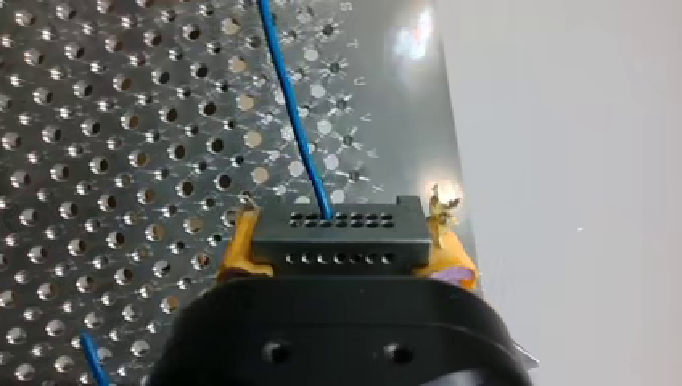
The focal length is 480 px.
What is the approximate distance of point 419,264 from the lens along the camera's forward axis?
4.56 inches

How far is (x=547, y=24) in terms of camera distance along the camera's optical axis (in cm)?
28.4

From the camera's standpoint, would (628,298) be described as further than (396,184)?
Yes

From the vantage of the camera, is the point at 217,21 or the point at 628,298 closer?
the point at 217,21

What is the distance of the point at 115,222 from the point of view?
25.7 centimetres

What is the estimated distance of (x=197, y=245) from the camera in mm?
262

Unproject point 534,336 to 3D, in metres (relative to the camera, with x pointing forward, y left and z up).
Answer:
(0.300, -0.121, -0.086)

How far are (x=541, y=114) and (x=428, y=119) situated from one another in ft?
0.234

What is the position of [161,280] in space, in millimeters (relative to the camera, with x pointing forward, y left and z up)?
(261, 96, -44)

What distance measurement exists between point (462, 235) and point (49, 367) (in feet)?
0.778

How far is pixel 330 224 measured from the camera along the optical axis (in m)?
0.121

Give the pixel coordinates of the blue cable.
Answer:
(291, 113)

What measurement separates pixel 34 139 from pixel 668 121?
0.361 meters

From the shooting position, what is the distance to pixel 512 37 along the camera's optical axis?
0.282 metres

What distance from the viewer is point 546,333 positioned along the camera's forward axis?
0.985 feet

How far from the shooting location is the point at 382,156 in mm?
270

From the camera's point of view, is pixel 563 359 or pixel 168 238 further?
pixel 563 359

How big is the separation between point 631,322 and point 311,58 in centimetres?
25.4

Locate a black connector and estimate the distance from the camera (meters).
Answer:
(336,240), 0.114 meters
